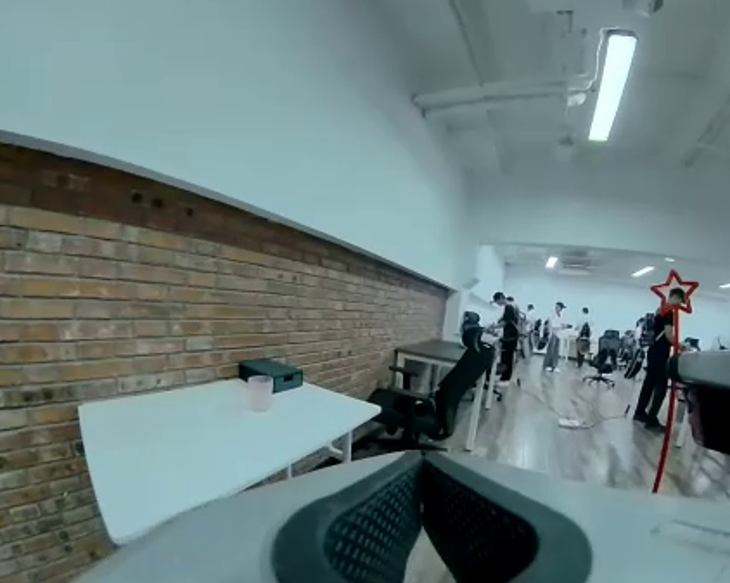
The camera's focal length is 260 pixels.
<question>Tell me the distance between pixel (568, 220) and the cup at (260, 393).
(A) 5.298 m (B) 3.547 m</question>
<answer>(B)</answer>
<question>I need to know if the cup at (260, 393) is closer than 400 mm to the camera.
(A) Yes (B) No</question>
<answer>(B)</answer>
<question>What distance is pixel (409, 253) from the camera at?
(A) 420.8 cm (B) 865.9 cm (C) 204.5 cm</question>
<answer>(C)</answer>
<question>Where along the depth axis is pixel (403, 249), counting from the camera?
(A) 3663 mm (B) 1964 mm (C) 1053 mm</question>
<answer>(B)</answer>
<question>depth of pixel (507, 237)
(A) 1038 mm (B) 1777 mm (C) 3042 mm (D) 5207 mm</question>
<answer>(C)</answer>
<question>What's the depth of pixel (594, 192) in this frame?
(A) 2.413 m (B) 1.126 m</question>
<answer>(A)</answer>
